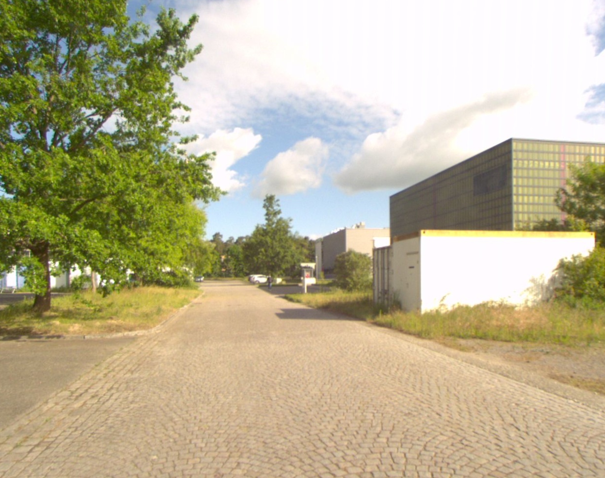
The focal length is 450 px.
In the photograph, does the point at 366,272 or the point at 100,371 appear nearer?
the point at 100,371

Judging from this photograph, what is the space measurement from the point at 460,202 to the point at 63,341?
32451 mm

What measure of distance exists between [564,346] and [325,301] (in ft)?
41.5

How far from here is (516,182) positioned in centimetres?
2994

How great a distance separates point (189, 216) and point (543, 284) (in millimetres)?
24326

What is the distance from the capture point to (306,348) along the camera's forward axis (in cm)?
976

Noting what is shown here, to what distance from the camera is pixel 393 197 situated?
52.0 m

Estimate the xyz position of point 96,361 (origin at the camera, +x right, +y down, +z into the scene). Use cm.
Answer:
(-406, 243, 868)

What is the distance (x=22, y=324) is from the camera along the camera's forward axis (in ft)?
41.4

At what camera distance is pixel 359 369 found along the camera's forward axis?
24.5ft

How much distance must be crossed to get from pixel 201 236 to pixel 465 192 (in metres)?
21.0

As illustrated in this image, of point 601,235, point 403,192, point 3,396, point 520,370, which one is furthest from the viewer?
point 403,192

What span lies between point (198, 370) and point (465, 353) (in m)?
5.19

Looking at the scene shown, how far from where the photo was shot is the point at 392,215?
51.9 m

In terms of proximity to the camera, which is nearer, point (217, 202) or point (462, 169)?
point (217, 202)

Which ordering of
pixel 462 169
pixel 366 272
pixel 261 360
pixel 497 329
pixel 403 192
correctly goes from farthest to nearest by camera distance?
pixel 403 192
pixel 462 169
pixel 366 272
pixel 497 329
pixel 261 360

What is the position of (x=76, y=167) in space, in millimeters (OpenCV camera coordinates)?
(-5776, -1772, 11702)

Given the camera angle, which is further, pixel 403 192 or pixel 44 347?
pixel 403 192

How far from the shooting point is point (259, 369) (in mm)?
7786

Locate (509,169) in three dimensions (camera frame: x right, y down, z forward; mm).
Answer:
(14005, -4643, 30570)

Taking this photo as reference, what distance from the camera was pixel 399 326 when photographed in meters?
12.4

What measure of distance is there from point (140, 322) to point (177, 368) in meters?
6.52

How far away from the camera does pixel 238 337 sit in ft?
38.5
